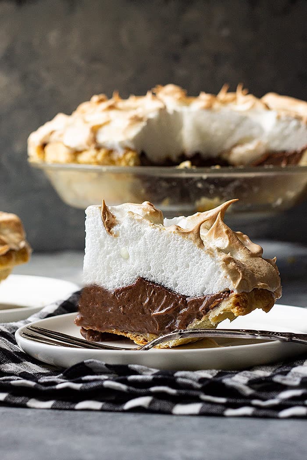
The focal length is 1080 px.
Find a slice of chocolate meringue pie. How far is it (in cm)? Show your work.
Location: (169, 273)
Opposite edges: (83, 273), (278, 273)
Apparent size = 278 − 83 = 195 px
Actual size ≈ 11.5 cm
Depth = focal length × actual size / apparent size = 1080 × 11.5 / 195 = 63.7 cm
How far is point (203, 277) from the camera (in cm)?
62.2
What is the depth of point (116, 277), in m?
0.65
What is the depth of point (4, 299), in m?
0.85
